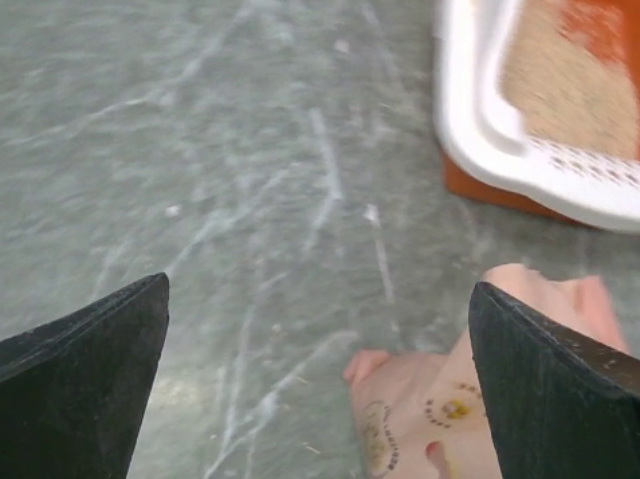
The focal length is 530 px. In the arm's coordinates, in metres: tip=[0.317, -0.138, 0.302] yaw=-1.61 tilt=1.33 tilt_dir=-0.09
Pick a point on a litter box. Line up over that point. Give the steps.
Litter box: pixel (475, 130)
Where the gripper would land: (258, 407)
Gap right in the picture ≈ 0.143 m
Gap up in the picture ≈ 0.194 m
Picture right, in the arm's axes = (cos(yaw), sin(yaw)) = (cos(-1.61), sin(-1.61)) = (-0.039, -0.999)
Picture up, in the arm's axes = (-sin(yaw), cos(yaw)) = (0.999, -0.039)
Move = gap right · picture right + gap up · picture up = 0.143 · (-0.039, -0.999) + 0.194 · (0.999, -0.039) = (0.188, -0.150) m
Target = tip + move = (0.317, -0.138) + (0.188, -0.150) = (0.505, -0.288) m
Distance to move = √(0.188² + (-0.150)²) = 0.241 m
Lined up to begin with (within 0.02 m)? 0.241 ≥ 0.02, so no
